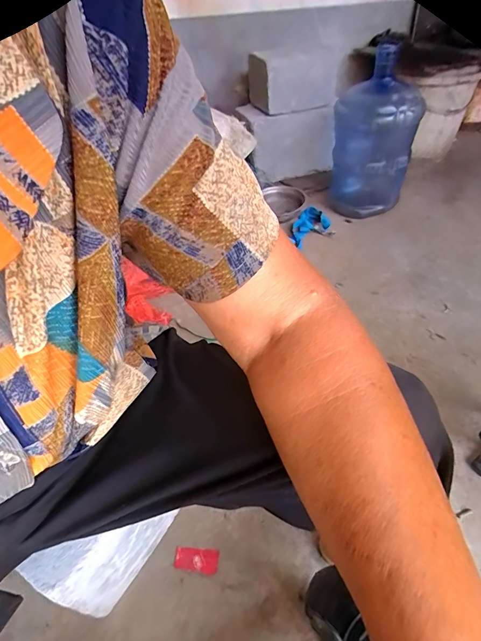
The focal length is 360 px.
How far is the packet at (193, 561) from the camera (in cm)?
54.3
